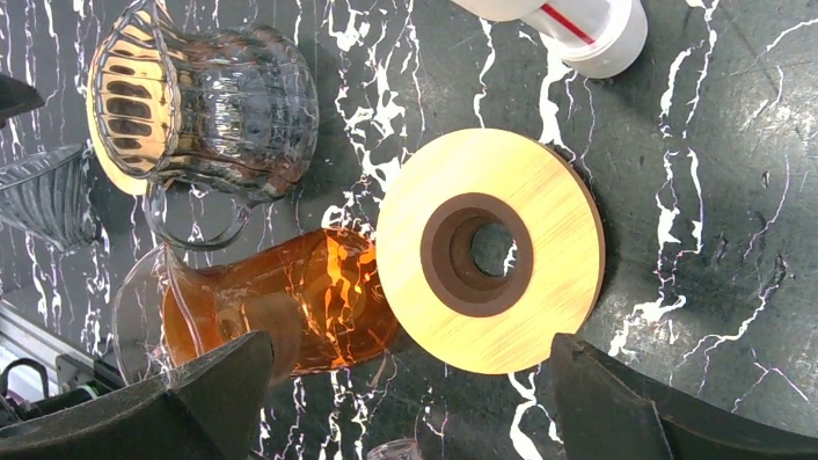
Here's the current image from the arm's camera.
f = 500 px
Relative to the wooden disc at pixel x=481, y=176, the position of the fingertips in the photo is lower.
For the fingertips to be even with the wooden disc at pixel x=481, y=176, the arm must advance 10.7 centimeters.
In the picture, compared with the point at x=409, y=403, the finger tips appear higher.
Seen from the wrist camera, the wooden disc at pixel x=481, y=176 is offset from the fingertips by 3.2 centimeters to the right.
